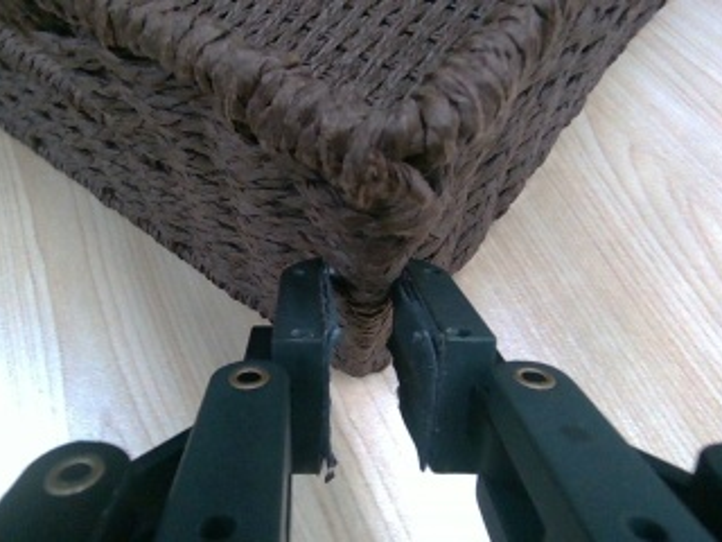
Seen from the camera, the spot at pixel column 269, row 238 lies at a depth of 11.4 centimetres.
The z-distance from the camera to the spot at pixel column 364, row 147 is 6.9 centimetres.
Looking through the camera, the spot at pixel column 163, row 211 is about 16.3 centimetres away.
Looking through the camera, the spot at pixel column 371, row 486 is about 15.2 centimetres away.
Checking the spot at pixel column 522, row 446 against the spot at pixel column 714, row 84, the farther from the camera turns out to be the spot at pixel column 714, row 84.
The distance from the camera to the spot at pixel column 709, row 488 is 6.0 centimetres.
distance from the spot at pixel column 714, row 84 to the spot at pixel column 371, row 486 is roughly 23.1 centimetres
